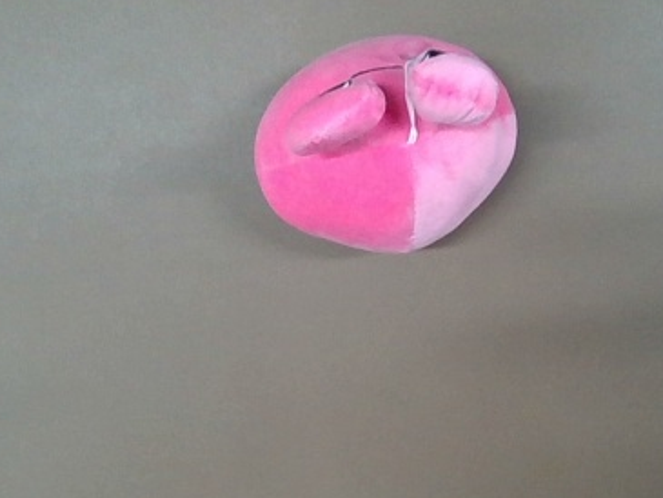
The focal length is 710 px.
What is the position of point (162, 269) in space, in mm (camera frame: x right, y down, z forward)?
(-138, 18, 593)

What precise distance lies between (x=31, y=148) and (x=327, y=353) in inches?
11.35

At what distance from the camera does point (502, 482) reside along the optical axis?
0.599 m

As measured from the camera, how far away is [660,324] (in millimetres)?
561

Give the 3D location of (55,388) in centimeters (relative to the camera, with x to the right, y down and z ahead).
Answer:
(-24.1, 12.3, 62.5)

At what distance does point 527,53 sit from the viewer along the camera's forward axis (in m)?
0.528

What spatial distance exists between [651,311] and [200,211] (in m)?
0.377

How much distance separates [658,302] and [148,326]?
0.426m

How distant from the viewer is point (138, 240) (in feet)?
1.938

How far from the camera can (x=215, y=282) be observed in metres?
0.591

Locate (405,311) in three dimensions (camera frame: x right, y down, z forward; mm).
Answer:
(62, 53, 580)

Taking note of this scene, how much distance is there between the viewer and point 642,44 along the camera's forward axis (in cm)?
52.1

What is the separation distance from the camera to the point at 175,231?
585 millimetres

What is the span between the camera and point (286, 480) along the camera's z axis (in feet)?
2.035

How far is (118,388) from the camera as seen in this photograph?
61.9 cm

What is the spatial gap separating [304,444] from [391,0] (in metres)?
0.369

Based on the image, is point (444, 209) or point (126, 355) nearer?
point (444, 209)

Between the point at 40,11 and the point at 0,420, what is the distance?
0.348 m

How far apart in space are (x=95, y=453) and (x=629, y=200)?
0.506 metres
